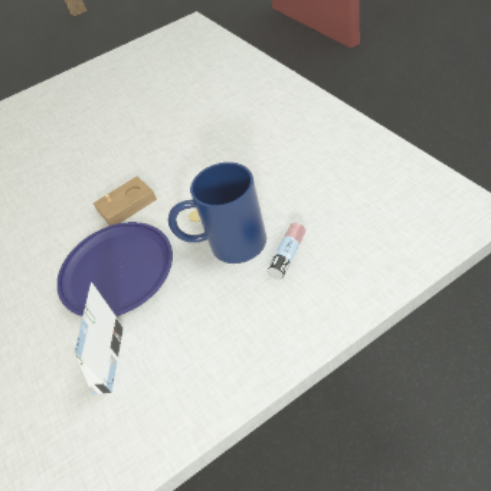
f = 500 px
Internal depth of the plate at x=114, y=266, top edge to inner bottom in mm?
Approx. 8 mm
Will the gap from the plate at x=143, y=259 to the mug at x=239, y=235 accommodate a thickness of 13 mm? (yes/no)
Yes
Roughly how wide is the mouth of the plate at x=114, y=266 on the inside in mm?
Approx. 137 mm
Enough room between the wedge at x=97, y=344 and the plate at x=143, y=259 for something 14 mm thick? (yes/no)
No
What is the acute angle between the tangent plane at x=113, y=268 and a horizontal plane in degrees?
Approx. 0 degrees
